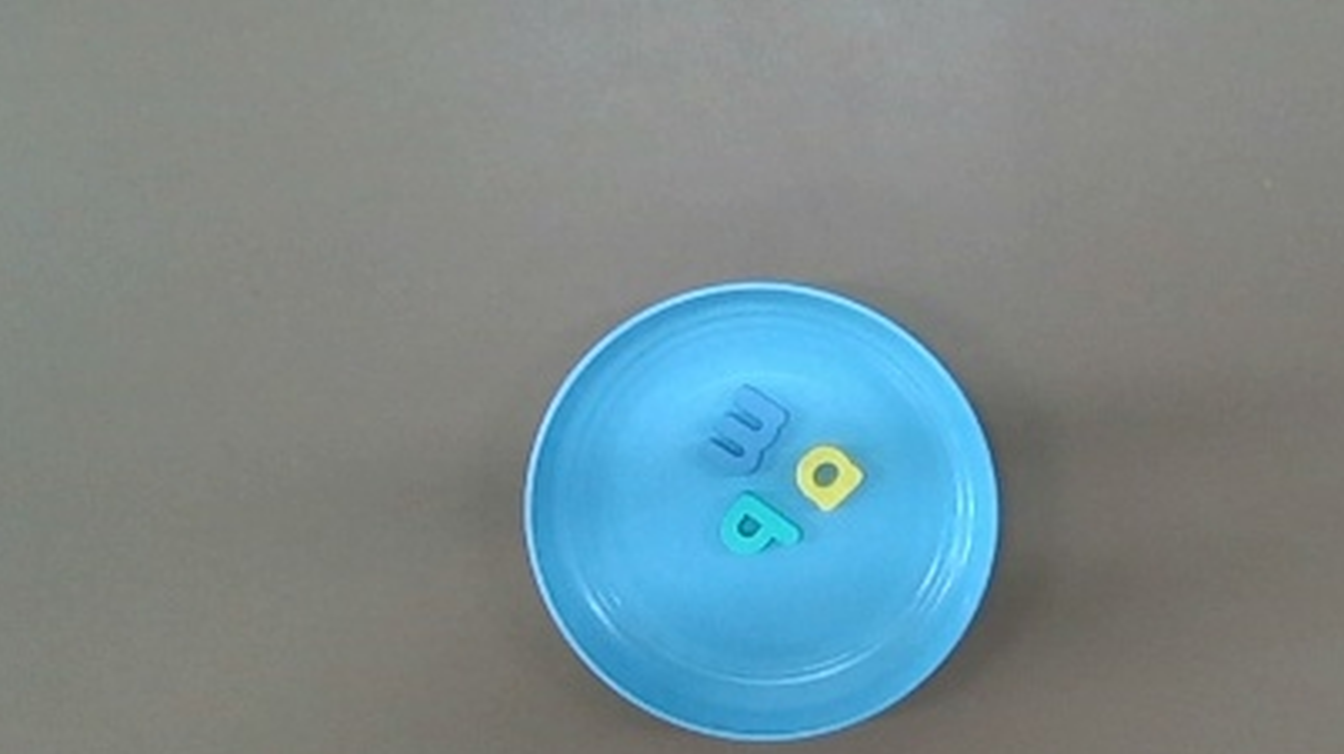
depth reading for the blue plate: 56 cm.
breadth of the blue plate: 20 cm.
